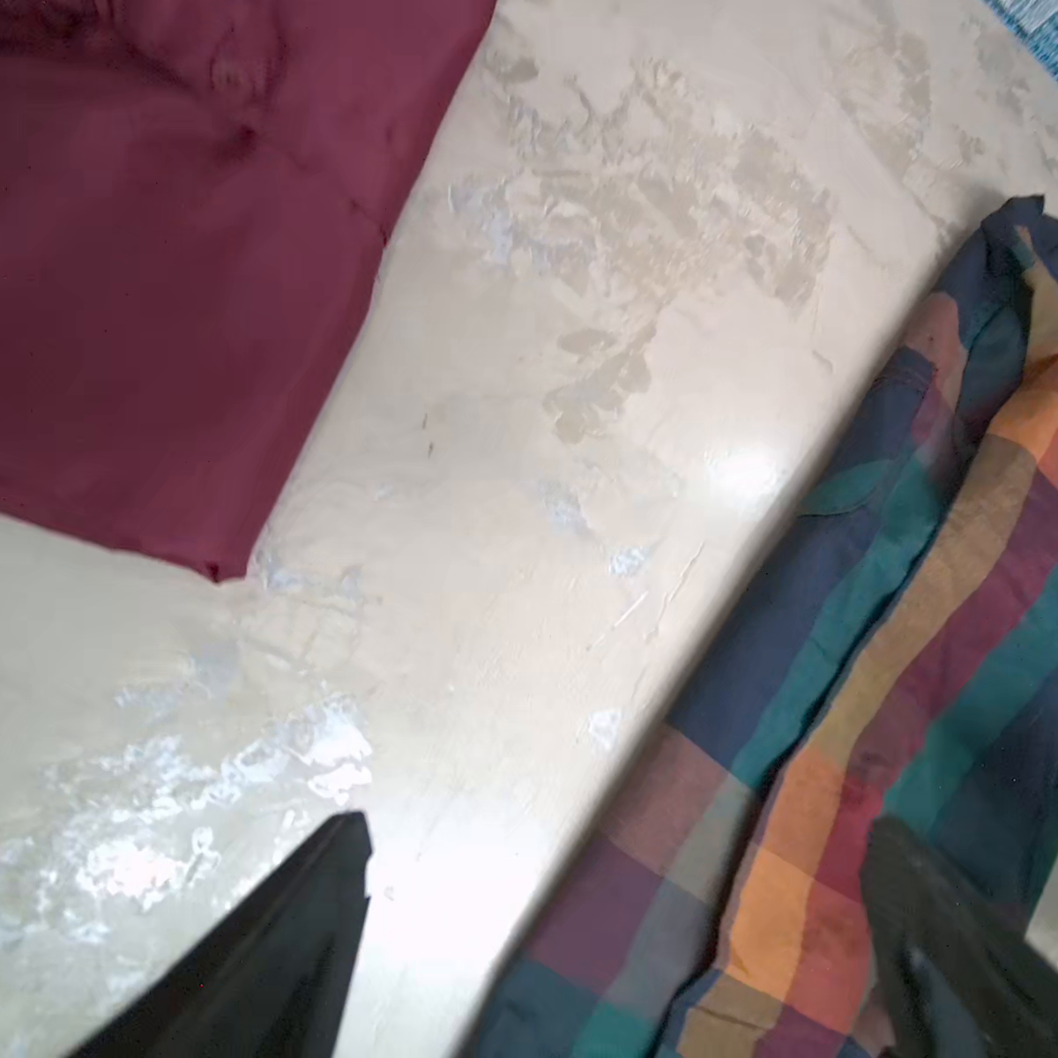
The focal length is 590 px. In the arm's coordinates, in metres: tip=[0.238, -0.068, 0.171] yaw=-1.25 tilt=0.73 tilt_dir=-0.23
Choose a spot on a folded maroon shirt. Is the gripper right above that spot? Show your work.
Folded maroon shirt: at (76, 257)
Spot straight below the gripper: (438, 701)
Gap right in the image: about -0.117 m
Gap up in the image: about 0.135 m
Image right, in the arm's axes = (cos(yaw), sin(yaw)) = (cos(-1.25), sin(-1.25)) = (0.315, -0.949)
Image up, in the arm's axes = (-sin(yaw), cos(yaw)) = (0.949, 0.315)
Move = gap right * image right + gap up * image up = -0.117 * (0.315, -0.949) + 0.135 * (0.949, 0.315) = (0.091, 0.154) m
Goal = tip + move = (0.238, -0.068) + (0.091, 0.154) = (0.329, 0.086) m
Distance to move = sqrt(0.091^2 + 0.154^2) = 0.179 m
Lined up (within 0.02 m)? 0.179 >= 0.02, so no
